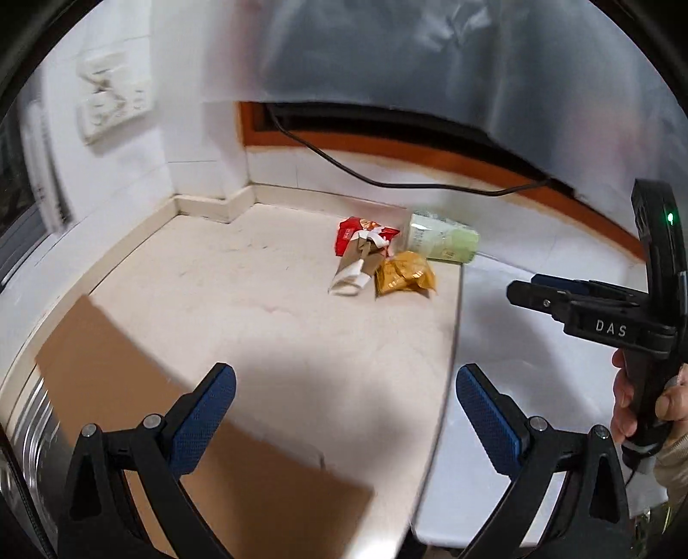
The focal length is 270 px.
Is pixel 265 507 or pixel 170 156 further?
pixel 170 156

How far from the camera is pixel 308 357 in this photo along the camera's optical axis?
0.252 metres

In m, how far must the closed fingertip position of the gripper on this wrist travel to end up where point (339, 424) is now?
0.109

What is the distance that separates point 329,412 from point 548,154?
336 mm

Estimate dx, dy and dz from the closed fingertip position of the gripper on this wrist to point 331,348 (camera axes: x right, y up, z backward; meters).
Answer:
(-0.011, -0.022, -0.130)

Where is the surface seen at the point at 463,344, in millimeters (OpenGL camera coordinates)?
(133, -59, -267)

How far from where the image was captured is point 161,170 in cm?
39.0

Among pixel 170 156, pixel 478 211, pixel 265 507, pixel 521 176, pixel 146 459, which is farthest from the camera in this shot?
pixel 170 156

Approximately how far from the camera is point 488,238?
1.176 ft

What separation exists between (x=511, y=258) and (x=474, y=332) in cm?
17.5

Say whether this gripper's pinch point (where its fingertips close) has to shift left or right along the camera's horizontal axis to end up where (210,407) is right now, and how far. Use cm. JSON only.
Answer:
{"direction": "left", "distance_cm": 4.8}

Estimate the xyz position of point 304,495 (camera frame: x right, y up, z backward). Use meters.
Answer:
(-0.028, -0.152, -0.153)

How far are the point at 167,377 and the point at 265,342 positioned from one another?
113 millimetres

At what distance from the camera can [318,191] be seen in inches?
16.63

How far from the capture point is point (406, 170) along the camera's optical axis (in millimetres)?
342

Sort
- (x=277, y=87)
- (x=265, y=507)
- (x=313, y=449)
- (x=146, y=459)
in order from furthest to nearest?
(x=277, y=87)
(x=313, y=449)
(x=265, y=507)
(x=146, y=459)

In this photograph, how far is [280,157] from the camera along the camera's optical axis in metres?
0.399

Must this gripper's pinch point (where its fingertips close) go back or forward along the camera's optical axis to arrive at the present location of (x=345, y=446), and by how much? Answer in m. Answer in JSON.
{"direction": "forward", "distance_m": 0.061}

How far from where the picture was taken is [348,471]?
6.90 inches

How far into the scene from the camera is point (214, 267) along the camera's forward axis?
13.55 inches

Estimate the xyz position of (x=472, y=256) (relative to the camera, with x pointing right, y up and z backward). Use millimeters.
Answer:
(178, 47, -331)

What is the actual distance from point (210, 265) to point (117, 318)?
6.46 inches

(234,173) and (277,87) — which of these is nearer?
(277,87)

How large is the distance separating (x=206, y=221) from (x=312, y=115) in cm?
26.8

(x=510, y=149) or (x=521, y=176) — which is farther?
(x=521, y=176)

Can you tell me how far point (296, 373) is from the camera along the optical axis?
0.240m

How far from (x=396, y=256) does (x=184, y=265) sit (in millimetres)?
304
